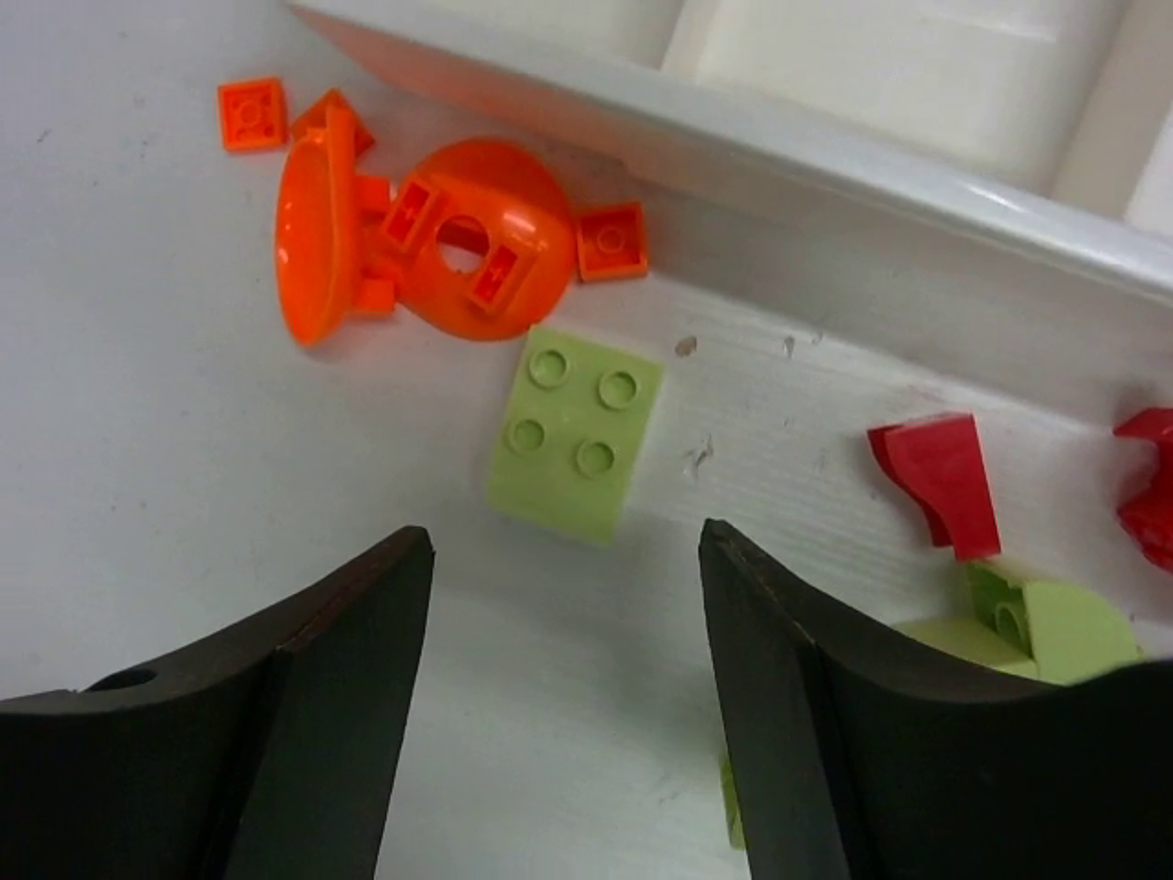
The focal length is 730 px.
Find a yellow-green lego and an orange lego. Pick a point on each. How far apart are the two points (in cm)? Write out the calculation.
Yellow-green lego: at (583, 395), depth ≈ 16.1 cm
Orange lego: at (250, 109), depth ≈ 18.2 cm
Offset across the image ≈ 11.3 cm
Depth offset = 18.2 - 16.1 = 2.1 cm
Straight-line distance = sqrt(offset across the image^2 + depth offset^2) = sqrt(11.3^2 + 2.1^2) = 11.5 cm
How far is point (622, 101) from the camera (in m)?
0.113
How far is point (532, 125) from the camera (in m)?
0.168
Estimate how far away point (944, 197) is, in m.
0.109
